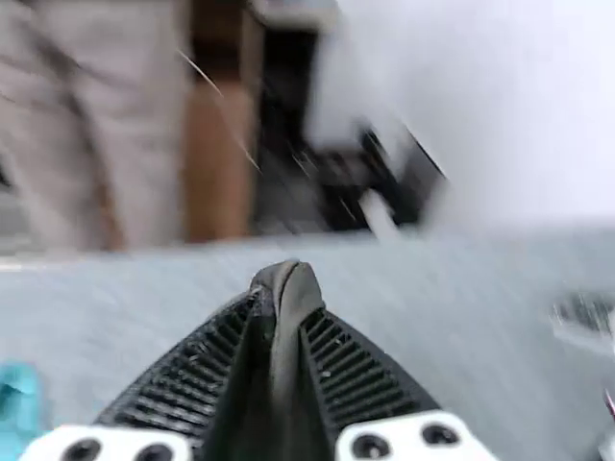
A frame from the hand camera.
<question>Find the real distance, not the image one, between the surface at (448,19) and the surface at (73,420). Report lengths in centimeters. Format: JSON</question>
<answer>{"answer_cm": 106.6}</answer>
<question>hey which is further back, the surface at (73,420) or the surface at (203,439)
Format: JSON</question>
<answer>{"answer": "surface at (73,420)"}</answer>
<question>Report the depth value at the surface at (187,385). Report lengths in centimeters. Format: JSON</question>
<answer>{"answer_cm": 9.0}</answer>
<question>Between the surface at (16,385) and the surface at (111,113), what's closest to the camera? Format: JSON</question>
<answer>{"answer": "surface at (16,385)"}</answer>
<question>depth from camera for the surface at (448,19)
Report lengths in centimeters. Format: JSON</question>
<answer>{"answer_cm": 102.7}</answer>
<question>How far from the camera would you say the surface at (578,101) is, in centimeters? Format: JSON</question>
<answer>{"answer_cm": 75.9}</answer>
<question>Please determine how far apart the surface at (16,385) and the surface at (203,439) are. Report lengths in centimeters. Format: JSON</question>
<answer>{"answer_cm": 46.0}</answer>
